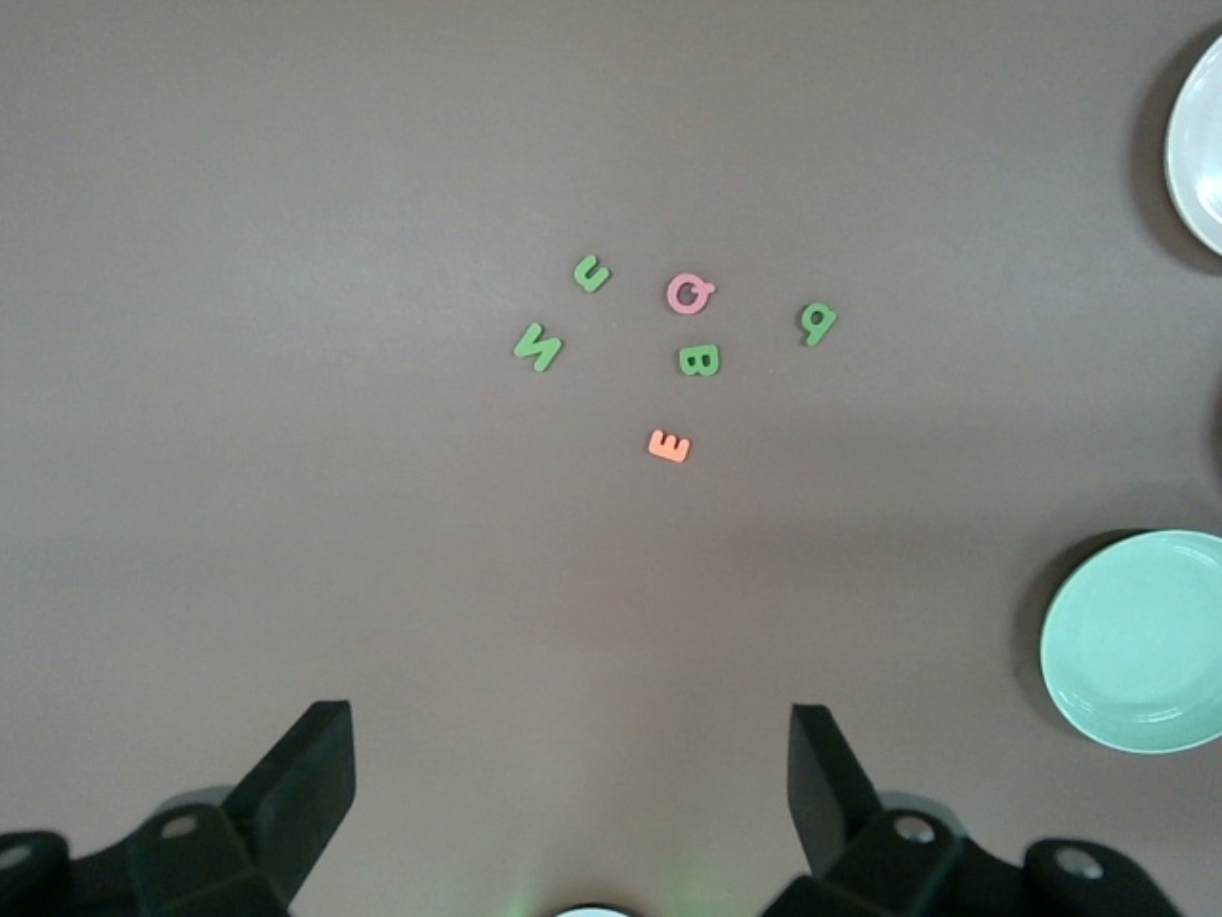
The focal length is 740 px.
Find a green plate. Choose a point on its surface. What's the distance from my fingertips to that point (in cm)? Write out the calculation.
Where the fingertips would meet: at (570, 746), depth ≈ 16.4 cm
Green plate: at (1131, 648), depth ≈ 64.2 cm
Ahead = object depth - fingertip depth = 64.2 - 16.4 = 47.8 cm
Right of the fingertips ≈ 46.1 cm
Down from the fingertips ≈ 9.7 cm
Distance = √(ahead² + right² + down²) = √(47.8² + 46.1² + 9.7²) = 67.1 cm
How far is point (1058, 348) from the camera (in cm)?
60.8
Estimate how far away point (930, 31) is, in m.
0.573
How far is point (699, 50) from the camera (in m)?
0.582
